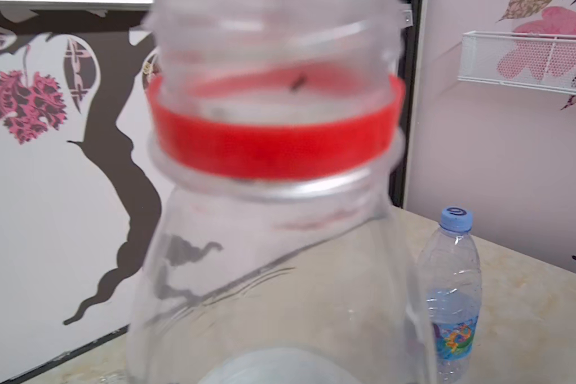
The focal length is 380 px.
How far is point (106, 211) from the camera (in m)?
0.533
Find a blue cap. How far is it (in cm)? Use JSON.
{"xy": [454, 215], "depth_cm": 40.0}
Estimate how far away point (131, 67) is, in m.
0.511
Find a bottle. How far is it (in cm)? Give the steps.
Location: (450, 274)
Edge pixels: (440, 217), (465, 370)
Apparent size = √((465 − 440)² + (370 − 217)²) = 155 px
Actual size ≈ 18.3 cm
Depth = focal length × actual size / apparent size = 380 × 18.3 / 155 = 44.9 cm
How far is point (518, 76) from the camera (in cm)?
69.4
